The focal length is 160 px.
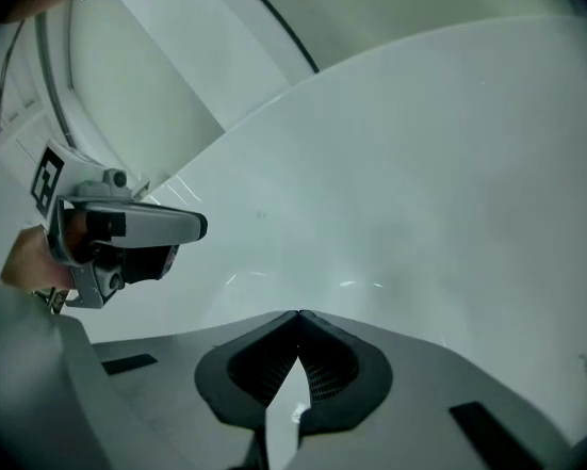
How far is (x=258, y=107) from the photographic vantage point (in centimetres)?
27.7

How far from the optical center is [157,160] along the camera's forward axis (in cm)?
86.3

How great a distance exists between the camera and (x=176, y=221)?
0.117 m

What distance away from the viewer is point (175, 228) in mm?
118

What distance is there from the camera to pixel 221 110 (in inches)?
12.06

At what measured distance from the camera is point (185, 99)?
1.521ft

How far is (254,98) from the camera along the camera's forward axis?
264 millimetres

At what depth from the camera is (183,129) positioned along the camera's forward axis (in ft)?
1.928
